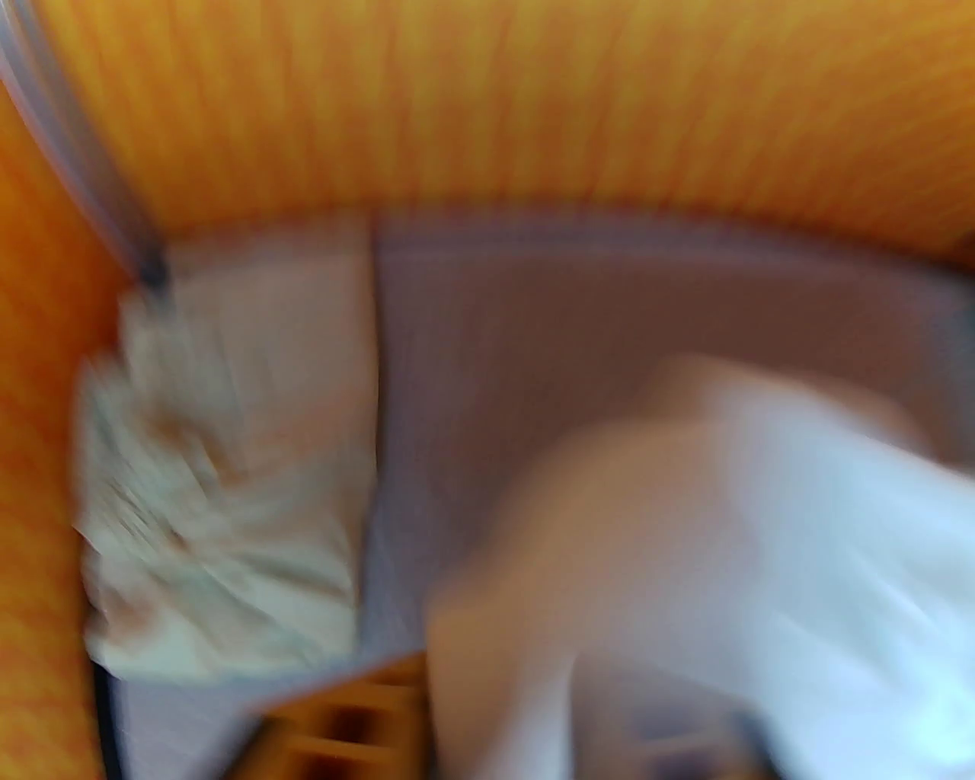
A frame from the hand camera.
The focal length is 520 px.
Operator: Does the end effector have to travel left to line up with the cloth located at (228, 453)?
A) No B) Yes
Robot: B)
